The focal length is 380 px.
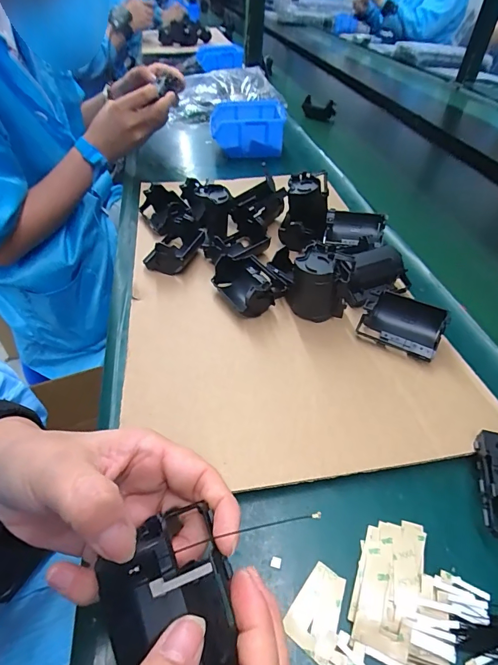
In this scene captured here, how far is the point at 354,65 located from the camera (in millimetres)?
1574

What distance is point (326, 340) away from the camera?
36.6cm

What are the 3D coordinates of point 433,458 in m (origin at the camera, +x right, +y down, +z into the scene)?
(0.132, 0.091, 0.272)

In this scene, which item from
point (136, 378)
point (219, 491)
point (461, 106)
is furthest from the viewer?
point (461, 106)

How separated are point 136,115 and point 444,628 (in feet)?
2.249

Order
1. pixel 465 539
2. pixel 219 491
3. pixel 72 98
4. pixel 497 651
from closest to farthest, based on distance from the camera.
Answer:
pixel 219 491, pixel 497 651, pixel 465 539, pixel 72 98

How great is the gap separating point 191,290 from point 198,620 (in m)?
0.322

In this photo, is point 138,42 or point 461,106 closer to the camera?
point 461,106

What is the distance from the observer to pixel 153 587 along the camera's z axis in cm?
15.1

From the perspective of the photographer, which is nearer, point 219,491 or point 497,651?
point 219,491

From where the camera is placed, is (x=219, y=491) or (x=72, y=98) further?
(x=72, y=98)

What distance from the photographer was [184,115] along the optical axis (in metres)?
0.887

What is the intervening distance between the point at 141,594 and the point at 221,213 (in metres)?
0.442

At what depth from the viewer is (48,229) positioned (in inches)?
28.02

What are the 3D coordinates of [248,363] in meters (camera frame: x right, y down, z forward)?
(0.000, 0.029, 0.344)

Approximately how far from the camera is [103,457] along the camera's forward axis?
7.20 inches

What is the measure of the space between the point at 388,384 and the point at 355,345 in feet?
0.167

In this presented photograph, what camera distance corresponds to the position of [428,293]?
409 mm

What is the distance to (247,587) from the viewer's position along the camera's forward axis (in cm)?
15.8

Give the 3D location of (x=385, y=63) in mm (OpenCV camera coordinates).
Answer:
(571, -1123, 1581)

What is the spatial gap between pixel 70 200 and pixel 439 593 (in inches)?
30.02

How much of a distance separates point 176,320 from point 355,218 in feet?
0.883

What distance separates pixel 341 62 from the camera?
5.566 feet
